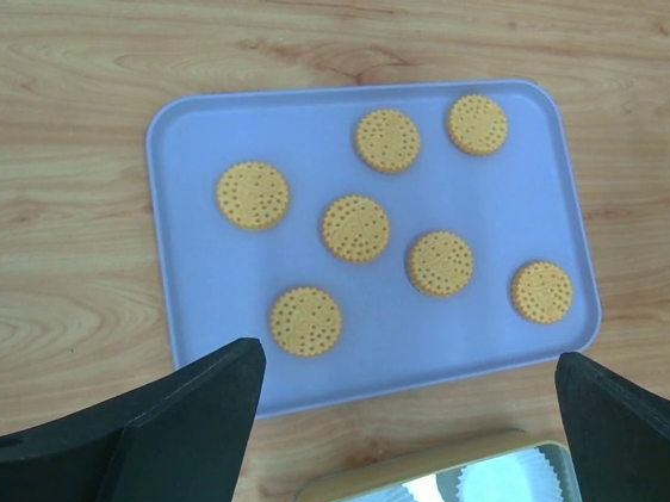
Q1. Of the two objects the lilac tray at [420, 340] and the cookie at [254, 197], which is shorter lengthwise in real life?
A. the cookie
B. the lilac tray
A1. A

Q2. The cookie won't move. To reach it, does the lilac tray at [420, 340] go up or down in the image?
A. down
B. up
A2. B

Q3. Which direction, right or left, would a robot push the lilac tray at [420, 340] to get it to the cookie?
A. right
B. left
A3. B

